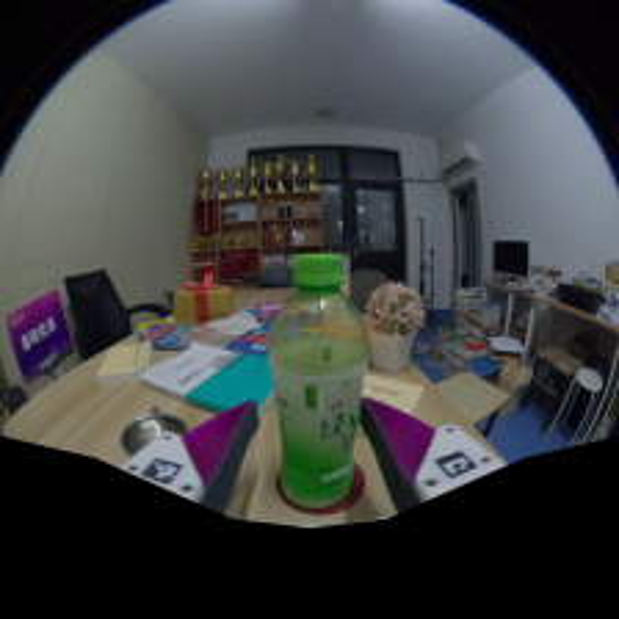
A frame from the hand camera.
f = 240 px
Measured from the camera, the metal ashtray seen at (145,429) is 7.2 in away.
